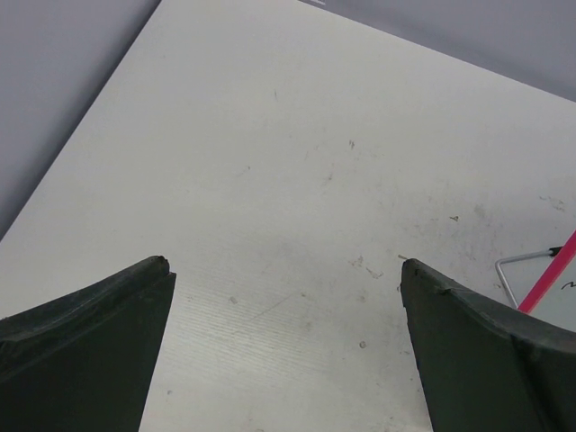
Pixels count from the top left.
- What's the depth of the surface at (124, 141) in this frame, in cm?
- about 44.1 cm
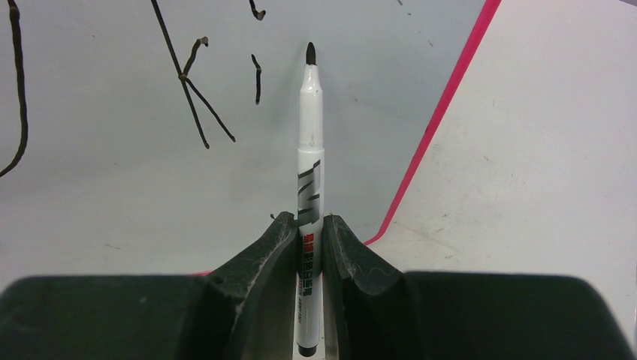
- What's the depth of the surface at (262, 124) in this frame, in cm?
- about 13.8 cm
